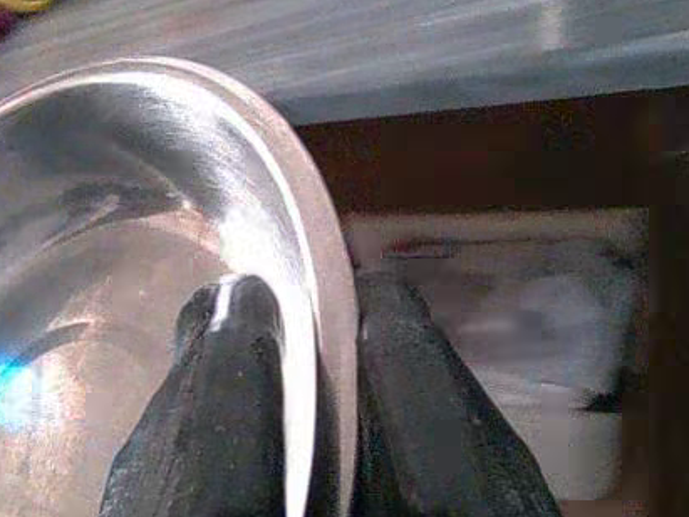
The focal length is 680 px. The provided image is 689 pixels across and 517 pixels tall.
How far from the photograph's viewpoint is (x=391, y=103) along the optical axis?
11.88 inches

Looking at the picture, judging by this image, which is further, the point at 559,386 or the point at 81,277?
the point at 559,386

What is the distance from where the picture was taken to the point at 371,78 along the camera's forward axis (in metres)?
0.300

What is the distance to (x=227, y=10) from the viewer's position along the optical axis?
0.460 m

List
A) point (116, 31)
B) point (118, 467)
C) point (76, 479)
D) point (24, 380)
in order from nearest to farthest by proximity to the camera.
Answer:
point (118, 467)
point (76, 479)
point (24, 380)
point (116, 31)

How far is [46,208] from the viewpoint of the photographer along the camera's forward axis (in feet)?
0.548

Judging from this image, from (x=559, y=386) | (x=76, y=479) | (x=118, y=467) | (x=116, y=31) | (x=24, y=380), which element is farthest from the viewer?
(x=559, y=386)

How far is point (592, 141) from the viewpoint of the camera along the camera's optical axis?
0.295 metres

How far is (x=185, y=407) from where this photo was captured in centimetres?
6.5

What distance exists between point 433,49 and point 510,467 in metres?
0.265

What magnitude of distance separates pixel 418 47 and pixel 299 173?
0.737 feet

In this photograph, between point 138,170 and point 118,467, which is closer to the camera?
point 118,467

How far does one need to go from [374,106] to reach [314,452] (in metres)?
0.248

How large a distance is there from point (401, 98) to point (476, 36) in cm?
4.1

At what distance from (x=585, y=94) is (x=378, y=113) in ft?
0.279

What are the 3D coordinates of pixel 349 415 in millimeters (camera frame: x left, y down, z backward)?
(0, 17, -75)

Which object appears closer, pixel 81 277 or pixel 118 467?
pixel 118 467

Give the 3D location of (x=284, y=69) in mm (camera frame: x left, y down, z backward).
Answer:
(31, -94, -338)

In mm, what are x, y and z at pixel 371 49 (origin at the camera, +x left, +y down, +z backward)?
(-12, -98, -323)

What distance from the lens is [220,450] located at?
2.40 inches

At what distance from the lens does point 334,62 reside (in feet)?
1.065

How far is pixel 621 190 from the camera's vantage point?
31.0 cm

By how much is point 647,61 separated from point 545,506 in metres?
0.233
